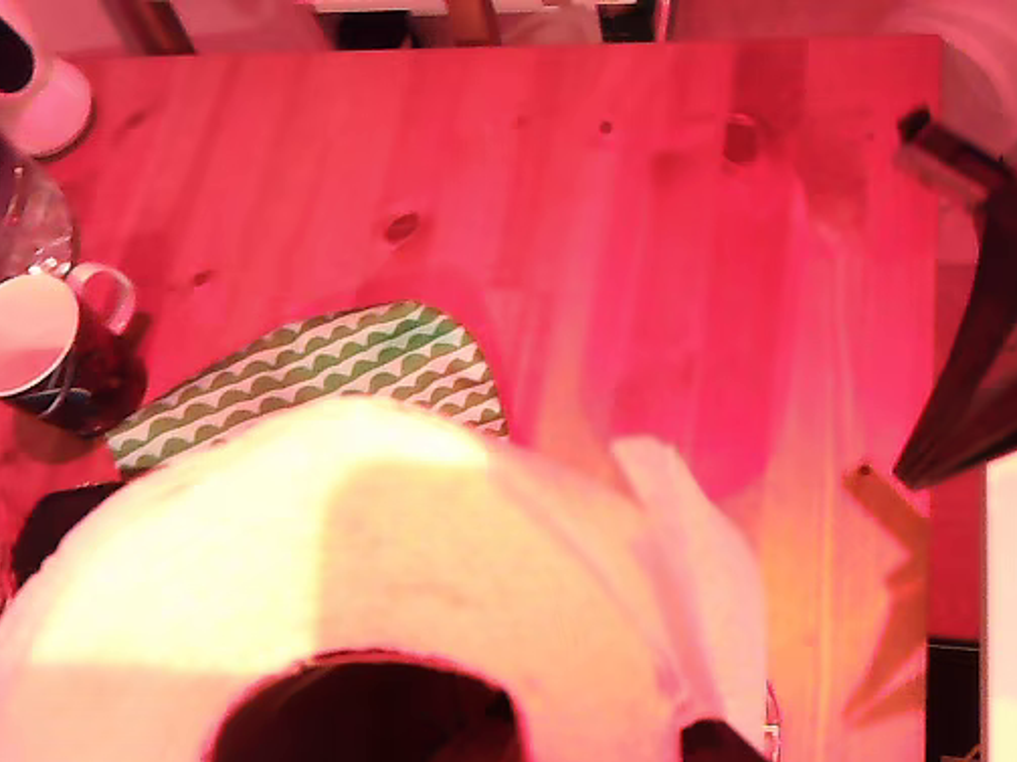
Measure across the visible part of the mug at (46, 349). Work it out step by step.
True size: about 9.3 cm
Edges: (38, 272), (55, 425)
Apparent size = sqrt((55 - 38)^2 + (425 - 272)^2) = 154 px
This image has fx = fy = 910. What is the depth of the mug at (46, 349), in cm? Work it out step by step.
Distance from the camera = focal length * true size / apparent size = 910 * 9.3 / 154 = 55.0 cm
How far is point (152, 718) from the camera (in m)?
0.097
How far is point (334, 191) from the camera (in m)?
0.646
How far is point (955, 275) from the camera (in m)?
0.542
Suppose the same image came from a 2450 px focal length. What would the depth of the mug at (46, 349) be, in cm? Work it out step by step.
Distance from the camera = focal length * true size / apparent size = 2450 * 9.3 / 154 = 148.0 cm
